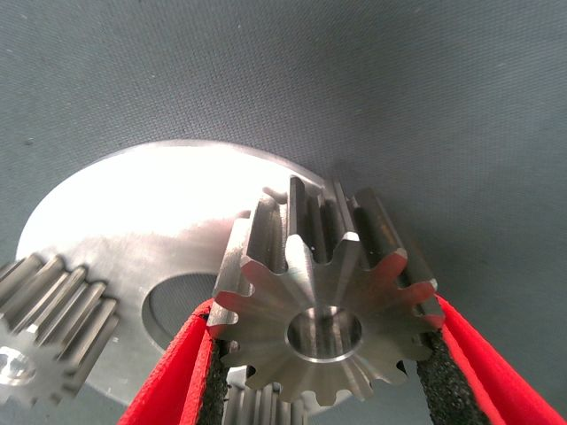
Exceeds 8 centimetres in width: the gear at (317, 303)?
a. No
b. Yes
a.

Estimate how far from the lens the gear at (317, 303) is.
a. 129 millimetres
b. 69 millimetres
b.

